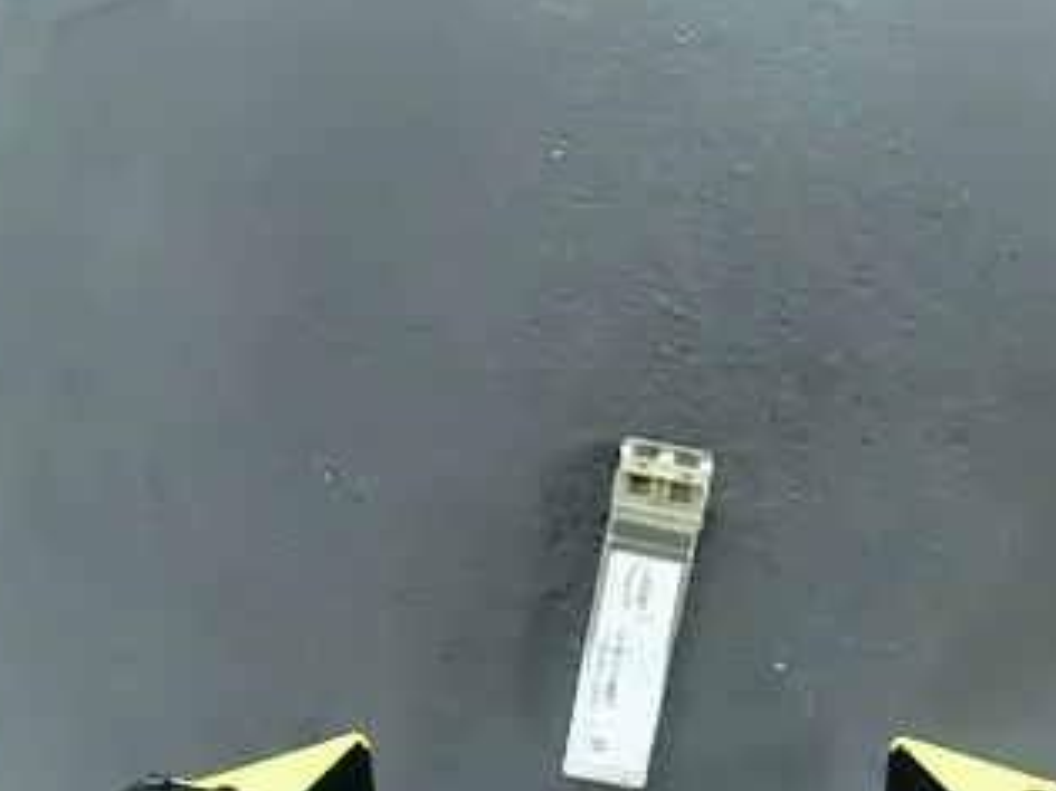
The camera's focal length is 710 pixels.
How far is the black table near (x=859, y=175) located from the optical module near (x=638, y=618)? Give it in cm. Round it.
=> The straight-line distance between the black table near (x=859, y=175) and the optical module near (x=638, y=618) is 8 cm.
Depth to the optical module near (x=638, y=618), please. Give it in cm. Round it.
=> Looking through the camera, the optical module near (x=638, y=618) is about 11 cm away.
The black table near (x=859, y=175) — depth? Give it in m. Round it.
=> The z-distance from the camera to the black table near (x=859, y=175) is 0.11 m.
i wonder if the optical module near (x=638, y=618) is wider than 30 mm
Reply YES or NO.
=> NO
